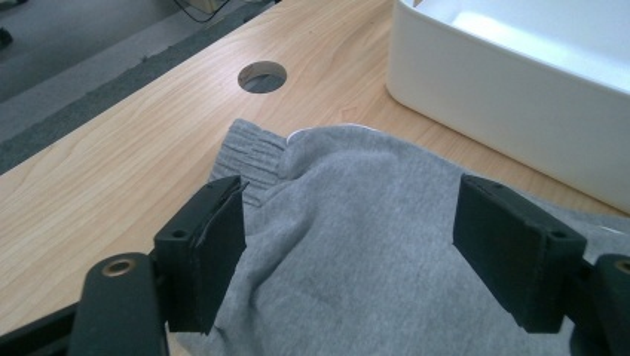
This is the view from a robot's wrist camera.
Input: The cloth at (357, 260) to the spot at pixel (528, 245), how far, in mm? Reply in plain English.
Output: Best guess: 115 millimeters.
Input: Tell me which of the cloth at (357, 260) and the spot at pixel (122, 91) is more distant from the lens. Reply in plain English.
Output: The spot at pixel (122, 91) is more distant.
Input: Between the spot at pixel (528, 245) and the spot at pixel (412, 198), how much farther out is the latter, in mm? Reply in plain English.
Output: by 134 millimeters
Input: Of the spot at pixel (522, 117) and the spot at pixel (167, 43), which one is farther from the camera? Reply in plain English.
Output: The spot at pixel (167, 43) sits farther back.
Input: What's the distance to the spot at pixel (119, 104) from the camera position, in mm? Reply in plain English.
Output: Close to 307 millimeters.
